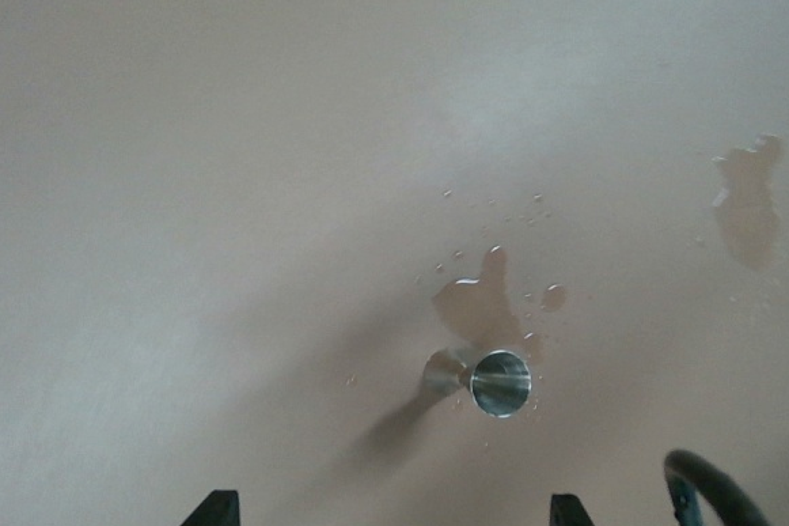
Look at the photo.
- the grey shiny-mouthed vessel depth (from camera): 39 cm
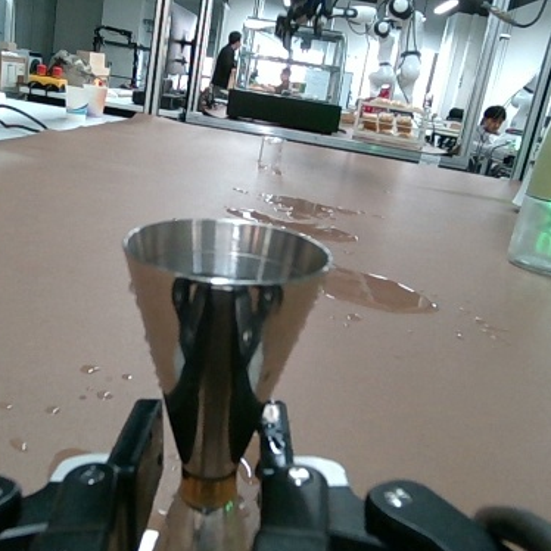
- the grey shiny-mouthed vessel depth (from camera): 10 cm
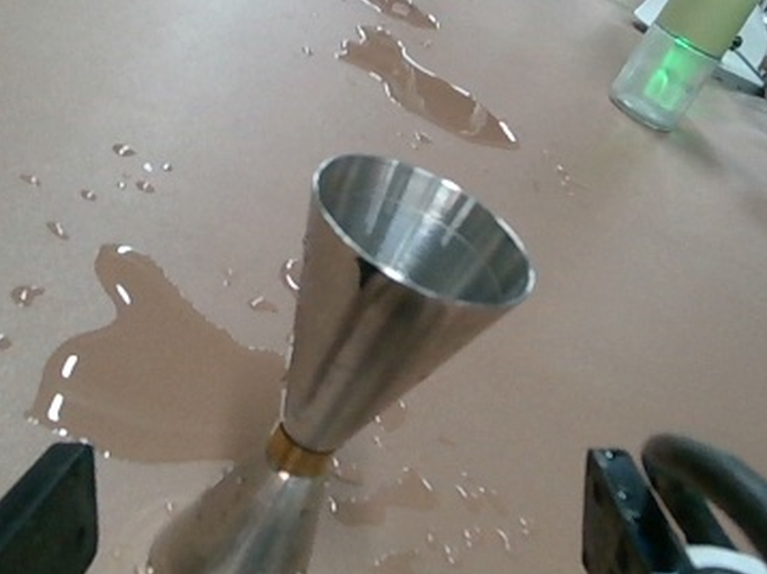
- the steel jigger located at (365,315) depth (from camera): 15 cm
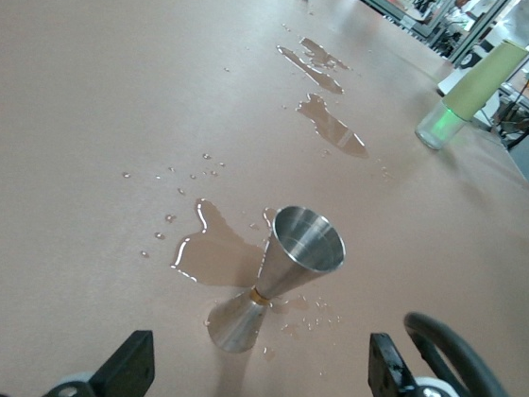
- the steel jigger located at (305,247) depth (from camera): 23 cm
